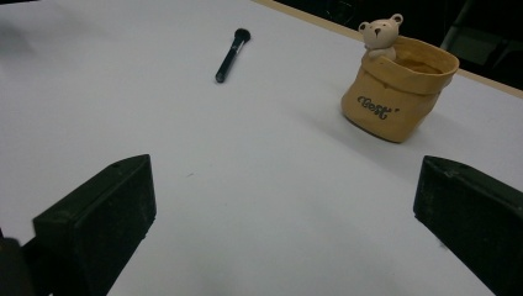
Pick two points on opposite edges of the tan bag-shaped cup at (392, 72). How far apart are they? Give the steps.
Real size ≈ 9.8 cm
Endpoints: (358, 125), (414, 39)
Apparent size = sqrt((414 - 358)^2 + (125 - 39)^2) = 103 px
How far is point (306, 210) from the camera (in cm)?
20.5
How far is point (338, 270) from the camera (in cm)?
17.3
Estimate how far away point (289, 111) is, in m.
0.295
